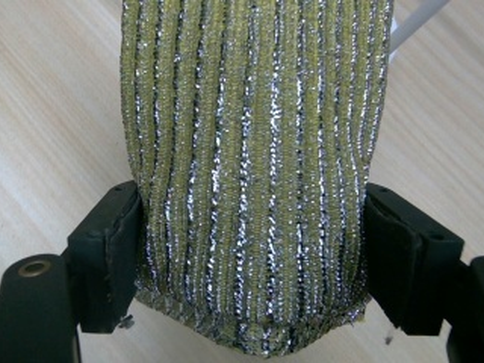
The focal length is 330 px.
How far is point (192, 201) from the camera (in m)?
0.07
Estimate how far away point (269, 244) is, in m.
0.07
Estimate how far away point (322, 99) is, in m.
0.07
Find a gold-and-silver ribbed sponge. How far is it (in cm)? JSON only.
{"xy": [254, 76], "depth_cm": 6.9}
